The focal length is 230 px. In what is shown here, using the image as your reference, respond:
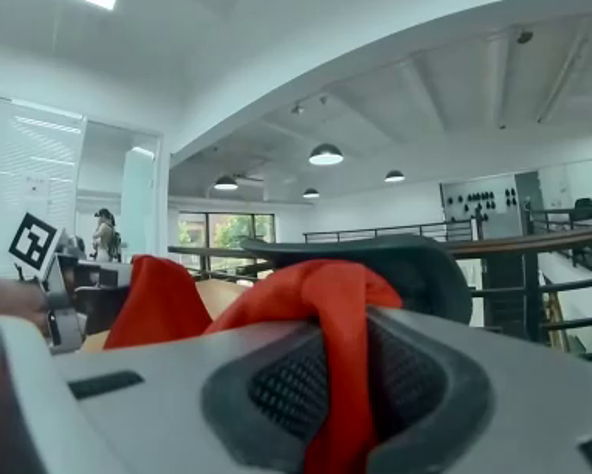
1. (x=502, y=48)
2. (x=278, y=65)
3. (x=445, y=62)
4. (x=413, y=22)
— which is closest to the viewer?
(x=413, y=22)

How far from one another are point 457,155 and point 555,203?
3.215 meters

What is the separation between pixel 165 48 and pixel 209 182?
3.925 meters

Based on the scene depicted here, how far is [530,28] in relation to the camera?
102.8 cm

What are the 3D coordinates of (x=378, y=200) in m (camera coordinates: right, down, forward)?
(2.494, -1.067, 6.681)

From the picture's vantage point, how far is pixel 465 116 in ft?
14.273

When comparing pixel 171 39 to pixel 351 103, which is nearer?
pixel 171 39

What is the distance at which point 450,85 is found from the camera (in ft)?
10.764

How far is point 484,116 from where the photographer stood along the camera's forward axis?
13.624 feet

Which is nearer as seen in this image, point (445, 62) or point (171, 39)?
point (171, 39)

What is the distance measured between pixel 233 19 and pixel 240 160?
457.1 cm

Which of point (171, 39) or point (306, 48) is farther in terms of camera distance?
point (171, 39)

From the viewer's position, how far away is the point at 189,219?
6812 millimetres

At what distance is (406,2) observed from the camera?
83.8 centimetres

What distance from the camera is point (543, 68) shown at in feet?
6.430

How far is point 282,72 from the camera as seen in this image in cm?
153.5

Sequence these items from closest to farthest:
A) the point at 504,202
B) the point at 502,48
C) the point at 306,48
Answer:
the point at 306,48 < the point at 502,48 < the point at 504,202

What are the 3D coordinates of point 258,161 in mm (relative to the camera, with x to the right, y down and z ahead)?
(-1160, -2148, 6652)

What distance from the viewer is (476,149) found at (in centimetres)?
483.0

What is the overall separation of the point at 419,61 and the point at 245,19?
110.59 inches

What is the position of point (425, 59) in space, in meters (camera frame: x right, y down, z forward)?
(2.026, -2.889, 2.708)

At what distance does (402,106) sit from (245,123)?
394.6 centimetres

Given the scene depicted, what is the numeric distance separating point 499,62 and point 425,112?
2.221m
